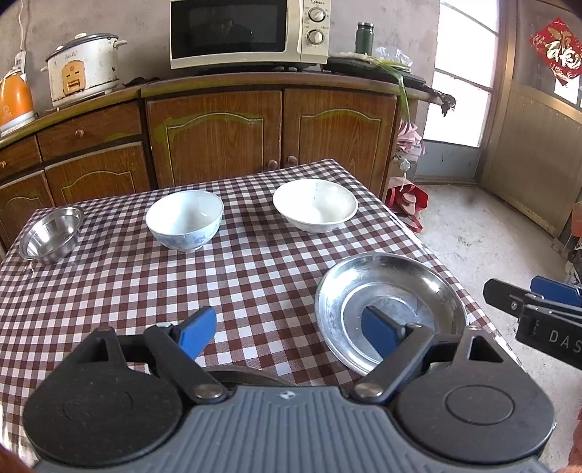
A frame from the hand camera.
Judging by eye, the microwave at pixel x=251, y=32 is 57 centimetres from the camera.
The segment joining the surface at x=447, y=259 and the shallow steel plate at pixel x=400, y=287 has a length of 93 centimetres.
From the lens, the surface at x=188, y=246 is about 38 centimetres away.
The shallow steel plate at pixel x=400, y=287 appears at a camera distance of 37 centimetres.
Between the checked tablecloth at pixel x=254, y=276 and the plain white bowl at pixel x=314, y=203, the more distant from the lens is the plain white bowl.
Weighing the wooden cabinet at pixel x=218, y=134 against the surface at x=497, y=272 for camera distance, the nearer is the wooden cabinet at pixel x=218, y=134.
Looking through the camera, the surface at x=470, y=161 is about 176 centimetres away.
Straight-line distance, the wooden cabinet at pixel x=218, y=134 to the surface at x=71, y=200: 52 centimetres.
